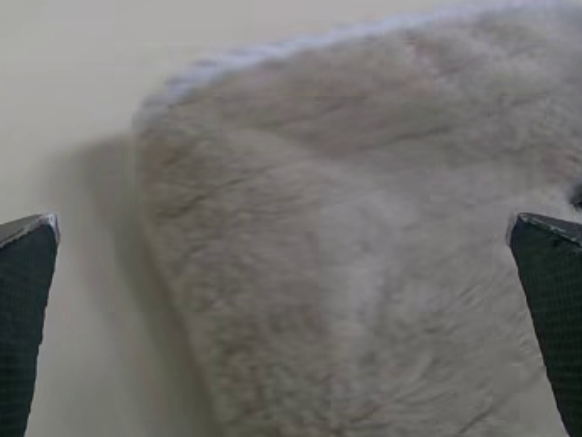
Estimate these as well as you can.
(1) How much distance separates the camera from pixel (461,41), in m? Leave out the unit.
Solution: 0.197
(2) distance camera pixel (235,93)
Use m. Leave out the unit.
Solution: 0.164
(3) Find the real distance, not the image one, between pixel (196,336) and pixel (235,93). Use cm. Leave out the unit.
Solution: 6.1
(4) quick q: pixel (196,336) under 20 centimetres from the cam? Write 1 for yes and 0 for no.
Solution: 1
